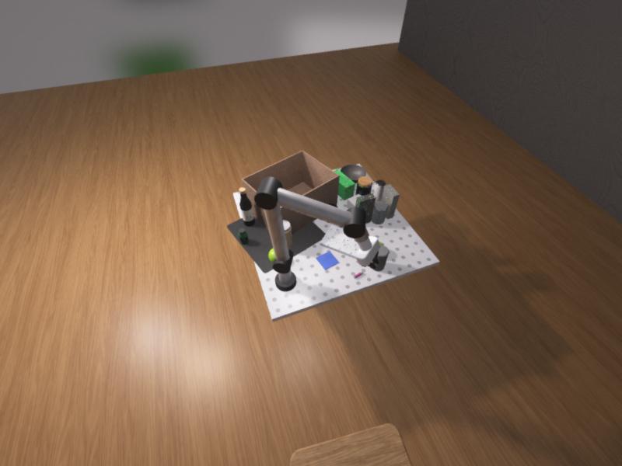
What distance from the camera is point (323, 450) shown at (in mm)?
1125

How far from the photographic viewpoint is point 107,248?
7.746 ft

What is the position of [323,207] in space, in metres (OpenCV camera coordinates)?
(0.039, -0.082, 0.962)

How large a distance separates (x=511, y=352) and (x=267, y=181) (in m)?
1.860

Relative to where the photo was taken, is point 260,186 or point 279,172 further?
point 279,172

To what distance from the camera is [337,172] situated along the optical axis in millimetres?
1744

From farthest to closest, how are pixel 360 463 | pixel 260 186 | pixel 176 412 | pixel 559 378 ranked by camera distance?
pixel 559 378 → pixel 176 412 → pixel 360 463 → pixel 260 186

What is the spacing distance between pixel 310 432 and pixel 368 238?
1.159m

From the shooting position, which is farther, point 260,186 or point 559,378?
point 559,378

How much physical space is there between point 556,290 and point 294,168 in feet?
6.687

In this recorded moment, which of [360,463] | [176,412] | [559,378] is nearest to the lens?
[360,463]

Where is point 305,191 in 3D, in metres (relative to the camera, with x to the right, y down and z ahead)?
(-0.030, -0.248, 1.767)

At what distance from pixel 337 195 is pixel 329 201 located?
2.28 inches

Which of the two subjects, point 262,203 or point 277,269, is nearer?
point 262,203

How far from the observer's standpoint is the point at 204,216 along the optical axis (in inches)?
102.55

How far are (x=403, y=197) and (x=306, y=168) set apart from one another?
1378mm

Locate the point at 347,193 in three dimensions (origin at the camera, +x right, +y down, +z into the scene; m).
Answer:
(0.206, -0.228, 1.687)

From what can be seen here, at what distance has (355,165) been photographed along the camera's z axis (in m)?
1.858

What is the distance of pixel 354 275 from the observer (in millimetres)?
1364

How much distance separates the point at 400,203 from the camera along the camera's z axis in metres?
2.718

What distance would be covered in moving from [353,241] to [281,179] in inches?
21.66

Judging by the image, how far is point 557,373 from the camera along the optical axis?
5.702ft

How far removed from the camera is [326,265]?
141.0cm
